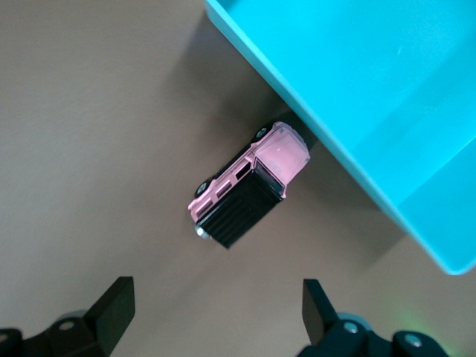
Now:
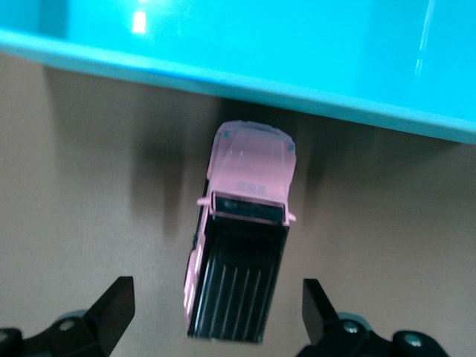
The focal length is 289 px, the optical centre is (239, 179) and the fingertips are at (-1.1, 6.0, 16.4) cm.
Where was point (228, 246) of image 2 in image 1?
[248, 190]
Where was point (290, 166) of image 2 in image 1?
[299, 168]
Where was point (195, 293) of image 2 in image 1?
[215, 203]
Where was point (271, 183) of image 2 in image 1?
[285, 171]
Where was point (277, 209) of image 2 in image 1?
[280, 186]
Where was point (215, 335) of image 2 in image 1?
[209, 232]
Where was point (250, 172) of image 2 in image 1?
[279, 158]
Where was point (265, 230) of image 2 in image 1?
[271, 194]
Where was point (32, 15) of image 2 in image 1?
out of view
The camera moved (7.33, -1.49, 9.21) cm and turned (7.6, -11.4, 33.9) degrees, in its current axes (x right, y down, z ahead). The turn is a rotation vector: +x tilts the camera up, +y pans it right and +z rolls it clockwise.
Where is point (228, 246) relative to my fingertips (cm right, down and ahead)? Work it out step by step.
Same point in image 1: (248, 190)
Lens distortion: small
Corrected for the turn = (248, 190) rotated by (-7.6, 11.4, -33.9) degrees = (320, 203)
Disparity in x = 320 - 228 = 92 px
Pixels from centre = 320 - 239 = 81 px
Depth = (focal length · move right - pixels from centre · move ahead) / disparity = (289 · 7.33 - 81 · 9.21) / 92 = (2118.37 - 746.01) / 92 = 1372.36 / 92 = 14.9 cm
Right of the camera = (x - centre x) · depth / focal length = (228 - 239) · 14.9 / 289 = -0.6 cm
Down from the camera = (y - centre y) · depth / focal length = (246 - 179) · 14.9 / 289 = 3.5 cm
Offset = (right, down, depth) - fingertips = (-0.6, 3.5, 14.9) - (-1.1, 6.0, 16.4) = (0.5, -2.5, -1.5) cm
If I closed now, would that point be between the fingertips? no
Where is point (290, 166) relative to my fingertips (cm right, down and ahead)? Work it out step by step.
Same point in image 1: (299, 168)
Lens distortion: small
Corrected for the turn = (299, 168) rotated by (-7.6, 11.4, -33.9) degrees = (352, 154)
Disparity in x = 352 - 290 = 62 px
Pixels from centre = 352 - 239 = 113 px
Depth = (focal length · move right - pixels from centre · move ahead) / disparity = (289 · 7.33 - 113 · 9.21) / 62 = (2118.37 - 1040.73) / 62 = 1077.64 / 62 = 17.4 cm
Right of the camera = (x - centre x) · depth / focal length = (290 - 239) · 17.4 / 289 = 3.1 cm
Down from the camera = (y - centre y) · depth / focal length = (166 - 179) · 17.4 / 289 = -0.8 cm
Offset = (right, down, depth) - fingertips = (3.1, -0.8, 17.4) - (-1.1, 6.0, 16.4) = (4.2, -6.8, 1.0) cm
If I closed now, would that point be between the fingertips? no
